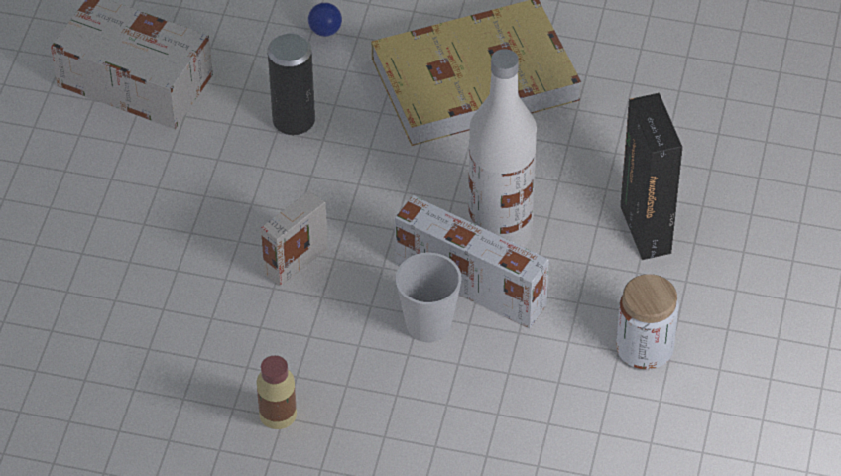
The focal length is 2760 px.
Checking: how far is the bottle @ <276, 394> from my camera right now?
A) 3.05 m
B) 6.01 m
A
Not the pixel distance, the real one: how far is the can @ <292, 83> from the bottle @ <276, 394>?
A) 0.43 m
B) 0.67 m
A
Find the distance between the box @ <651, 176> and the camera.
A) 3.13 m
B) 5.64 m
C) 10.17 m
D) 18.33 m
A
